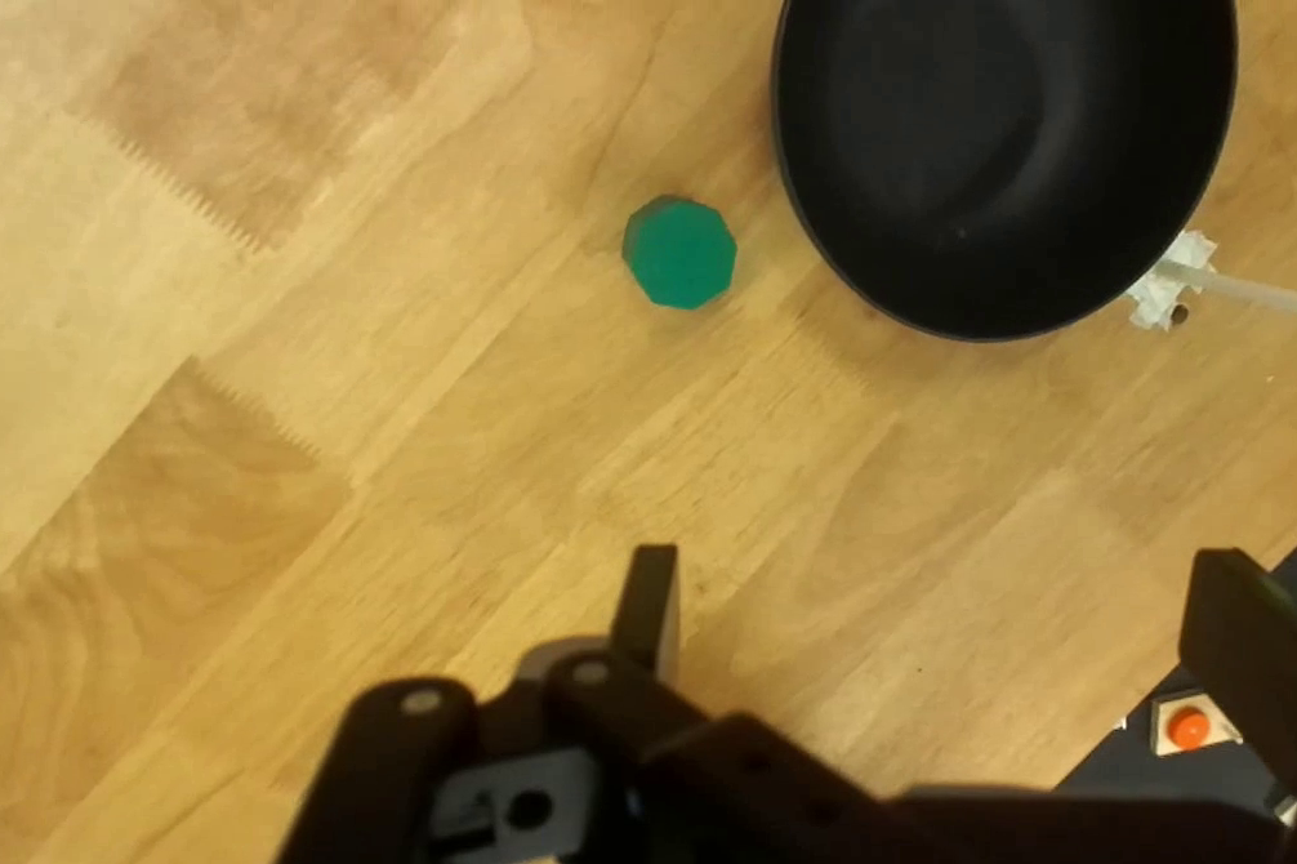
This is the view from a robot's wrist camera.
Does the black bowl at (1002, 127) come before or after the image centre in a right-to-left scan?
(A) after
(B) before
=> B
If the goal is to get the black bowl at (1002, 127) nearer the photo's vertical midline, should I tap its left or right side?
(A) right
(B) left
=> A
